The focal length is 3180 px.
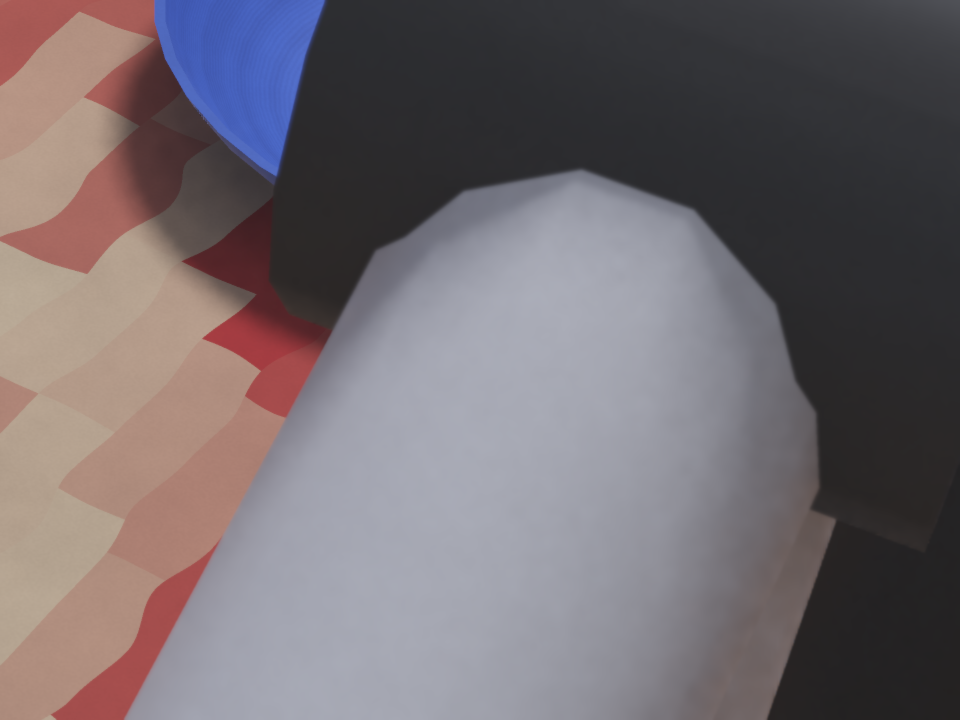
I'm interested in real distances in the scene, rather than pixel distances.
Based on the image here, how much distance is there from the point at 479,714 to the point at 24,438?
0.489 metres

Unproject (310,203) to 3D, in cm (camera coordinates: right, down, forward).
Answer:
(-1.8, -1.6, 32.9)

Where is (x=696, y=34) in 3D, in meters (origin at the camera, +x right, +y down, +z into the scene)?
(0.022, -0.032, 0.316)

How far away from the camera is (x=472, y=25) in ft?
1.049

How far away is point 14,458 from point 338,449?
46.7 centimetres

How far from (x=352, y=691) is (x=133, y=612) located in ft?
1.465

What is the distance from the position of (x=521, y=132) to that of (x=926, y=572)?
0.192m

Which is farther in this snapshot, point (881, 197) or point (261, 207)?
point (261, 207)

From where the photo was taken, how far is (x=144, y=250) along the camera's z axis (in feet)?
2.728

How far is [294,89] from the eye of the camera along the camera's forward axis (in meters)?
0.886

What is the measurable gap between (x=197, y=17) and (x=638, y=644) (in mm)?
585

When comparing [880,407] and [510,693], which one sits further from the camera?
[880,407]

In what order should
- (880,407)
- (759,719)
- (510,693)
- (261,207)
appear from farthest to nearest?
1. (261,207)
2. (759,719)
3. (880,407)
4. (510,693)

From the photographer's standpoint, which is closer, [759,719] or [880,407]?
[880,407]

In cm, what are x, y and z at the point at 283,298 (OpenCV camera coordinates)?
(-2.2, -0.7, 34.9)

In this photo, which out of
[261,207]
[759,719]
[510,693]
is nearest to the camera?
[510,693]

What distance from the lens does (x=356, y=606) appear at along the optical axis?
30.0cm

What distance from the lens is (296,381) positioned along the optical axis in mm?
804

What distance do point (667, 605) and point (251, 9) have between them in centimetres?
60.2

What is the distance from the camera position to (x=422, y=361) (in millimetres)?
313

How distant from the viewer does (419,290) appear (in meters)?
0.319

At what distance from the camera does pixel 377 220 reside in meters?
0.328

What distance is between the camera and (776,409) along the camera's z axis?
1.047ft
